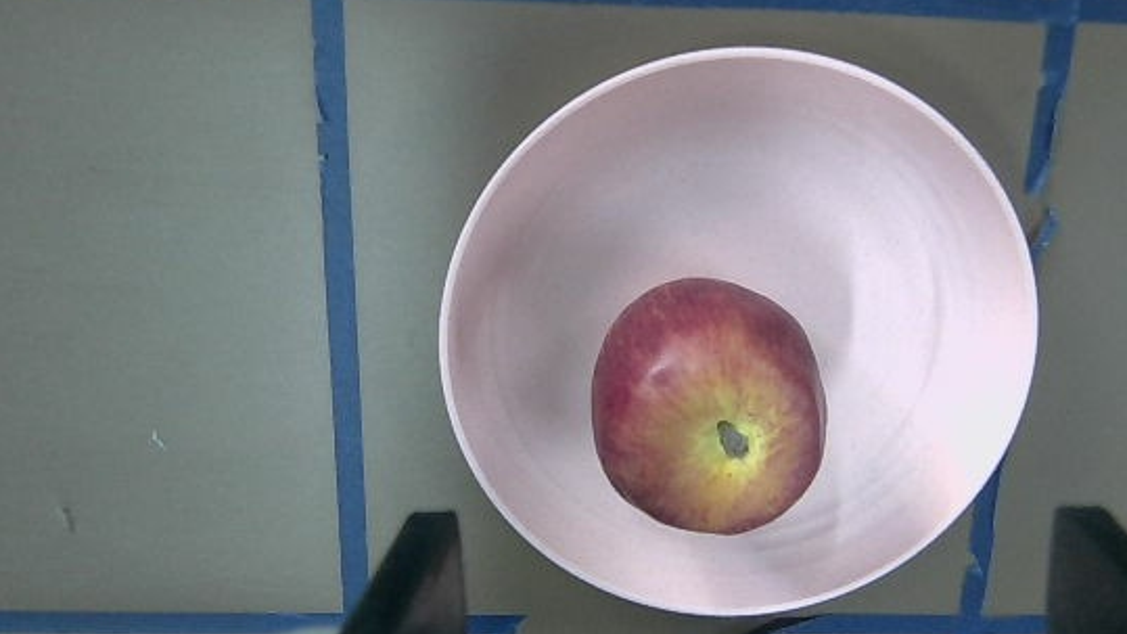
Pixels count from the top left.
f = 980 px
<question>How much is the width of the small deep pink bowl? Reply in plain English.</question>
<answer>About 19.4 cm.</answer>
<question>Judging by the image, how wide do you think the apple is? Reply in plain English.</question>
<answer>That'd be about 6.8 cm.</answer>
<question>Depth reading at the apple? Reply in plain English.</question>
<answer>27.4 cm.</answer>
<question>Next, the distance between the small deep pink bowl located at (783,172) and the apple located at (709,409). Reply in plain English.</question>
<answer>Estimated: 9.1 cm.</answer>
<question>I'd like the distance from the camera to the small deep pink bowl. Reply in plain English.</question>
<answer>Maybe 32.2 cm.</answer>
